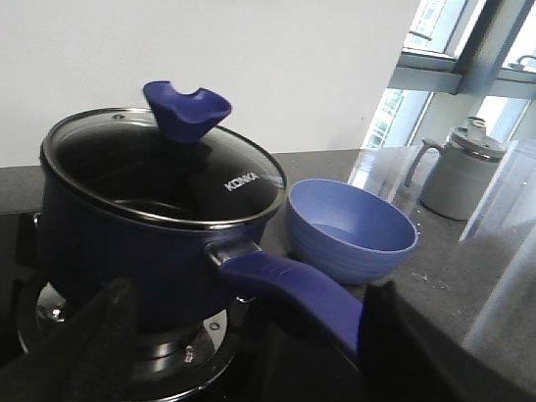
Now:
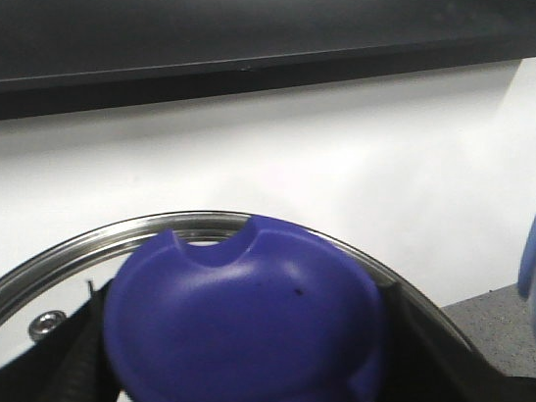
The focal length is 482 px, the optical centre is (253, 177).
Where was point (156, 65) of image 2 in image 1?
out of view
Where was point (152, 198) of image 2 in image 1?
out of view
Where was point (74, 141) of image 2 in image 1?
out of view
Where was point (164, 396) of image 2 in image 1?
on the gripper
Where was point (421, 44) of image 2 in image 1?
out of view
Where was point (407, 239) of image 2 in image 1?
[135, 81]
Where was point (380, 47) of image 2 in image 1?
out of view
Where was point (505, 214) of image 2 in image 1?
[222, 86]
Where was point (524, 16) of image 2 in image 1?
out of view
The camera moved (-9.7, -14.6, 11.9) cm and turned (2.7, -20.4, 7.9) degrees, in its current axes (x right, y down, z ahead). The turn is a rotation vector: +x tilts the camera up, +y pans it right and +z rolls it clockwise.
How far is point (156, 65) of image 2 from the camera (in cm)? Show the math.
Same point in image 1: out of view, so can't triangulate
Depth: about 26.4 cm
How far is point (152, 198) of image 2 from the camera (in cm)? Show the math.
Same point in image 1: out of view, so can't triangulate
Depth: about 36.2 cm
